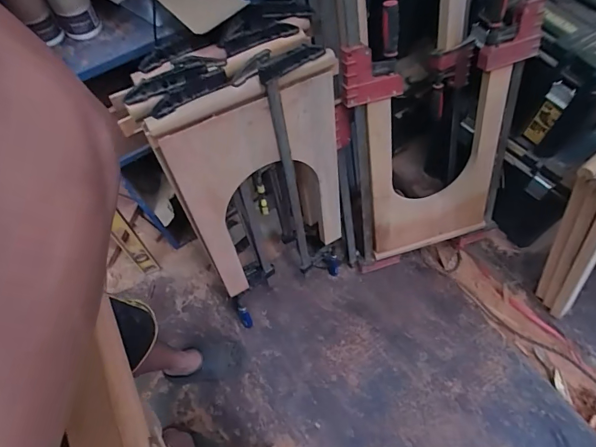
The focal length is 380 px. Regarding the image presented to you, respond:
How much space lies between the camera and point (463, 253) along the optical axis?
4.659ft

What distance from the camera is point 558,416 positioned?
1.10m

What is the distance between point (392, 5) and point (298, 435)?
43.45 inches

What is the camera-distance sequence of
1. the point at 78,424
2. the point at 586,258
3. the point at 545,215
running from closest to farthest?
the point at 78,424 < the point at 586,258 < the point at 545,215

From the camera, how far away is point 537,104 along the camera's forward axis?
39.58 inches

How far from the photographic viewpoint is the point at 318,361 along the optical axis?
1.17 m

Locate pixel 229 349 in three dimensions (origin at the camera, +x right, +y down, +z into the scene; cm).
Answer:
(-21.4, 38.9, 117.4)

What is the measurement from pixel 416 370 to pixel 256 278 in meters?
0.56

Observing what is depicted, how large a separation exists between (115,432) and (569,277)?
1253 millimetres

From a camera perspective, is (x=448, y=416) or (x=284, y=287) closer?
(x=448, y=416)

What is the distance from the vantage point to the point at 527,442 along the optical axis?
3.475 feet

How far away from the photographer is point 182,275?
1.30 metres

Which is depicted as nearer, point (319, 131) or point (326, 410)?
point (319, 131)

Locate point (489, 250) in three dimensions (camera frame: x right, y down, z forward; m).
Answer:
(0.699, 0.099, 1.382)

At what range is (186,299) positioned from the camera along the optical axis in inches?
49.49

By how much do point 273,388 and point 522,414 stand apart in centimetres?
72.7

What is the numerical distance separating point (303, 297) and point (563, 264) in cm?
78.5

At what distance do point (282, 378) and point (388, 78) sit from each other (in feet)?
2.89

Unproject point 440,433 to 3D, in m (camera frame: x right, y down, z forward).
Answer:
(0.403, 0.595, 1.069)

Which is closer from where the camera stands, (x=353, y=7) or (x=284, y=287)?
(x=353, y=7)

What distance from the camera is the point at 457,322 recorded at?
1.22m

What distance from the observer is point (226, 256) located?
95.0cm

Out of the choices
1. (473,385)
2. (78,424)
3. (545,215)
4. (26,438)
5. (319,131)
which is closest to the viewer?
(26,438)
